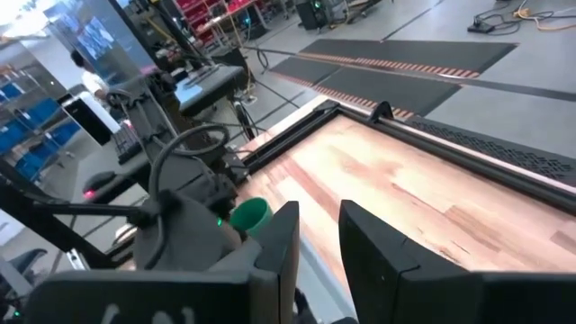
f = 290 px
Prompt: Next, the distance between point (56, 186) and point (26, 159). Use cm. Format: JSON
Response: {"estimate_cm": 89}

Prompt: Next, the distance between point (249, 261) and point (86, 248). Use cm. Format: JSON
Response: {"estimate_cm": 85}

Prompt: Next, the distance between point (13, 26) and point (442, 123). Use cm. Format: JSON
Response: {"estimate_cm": 559}

